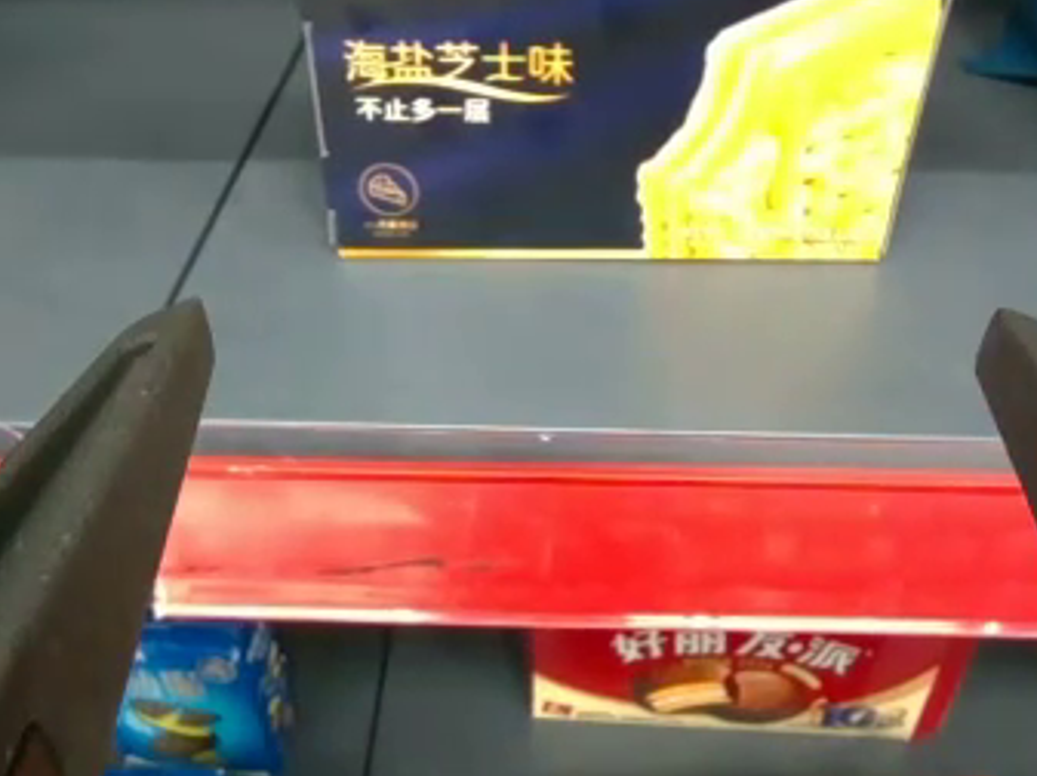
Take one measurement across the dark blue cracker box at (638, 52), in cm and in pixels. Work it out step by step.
Real size ~ 16.5 cm
Opposite edges: (308, 50), (932, 55)
Size in pixels = sqrt((932 - 308)**2 + (55 - 50)**2) = 624 px
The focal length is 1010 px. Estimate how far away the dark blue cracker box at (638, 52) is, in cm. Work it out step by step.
Depth = focal length * real size / size in pixels = 1010 * 16.5 / 624 = 26.7 cm
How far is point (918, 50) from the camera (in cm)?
26.5
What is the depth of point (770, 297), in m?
0.288
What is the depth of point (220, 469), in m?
0.241
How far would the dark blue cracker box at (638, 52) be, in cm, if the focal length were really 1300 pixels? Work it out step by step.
Depth = focal length * real size / size in pixels = 1300 * 16.5 / 624 = 34.4 cm
